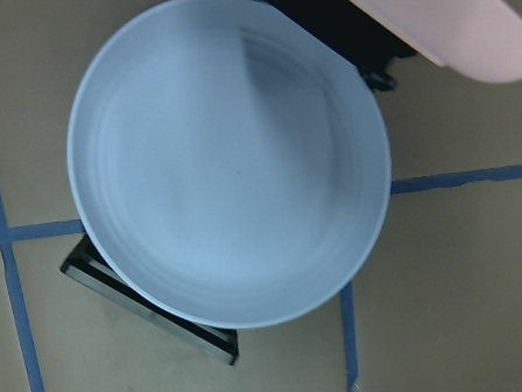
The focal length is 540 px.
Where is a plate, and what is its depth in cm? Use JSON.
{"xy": [228, 163], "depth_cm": 36.4}
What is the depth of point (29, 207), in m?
0.374
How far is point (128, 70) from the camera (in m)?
0.323
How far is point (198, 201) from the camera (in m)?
0.360
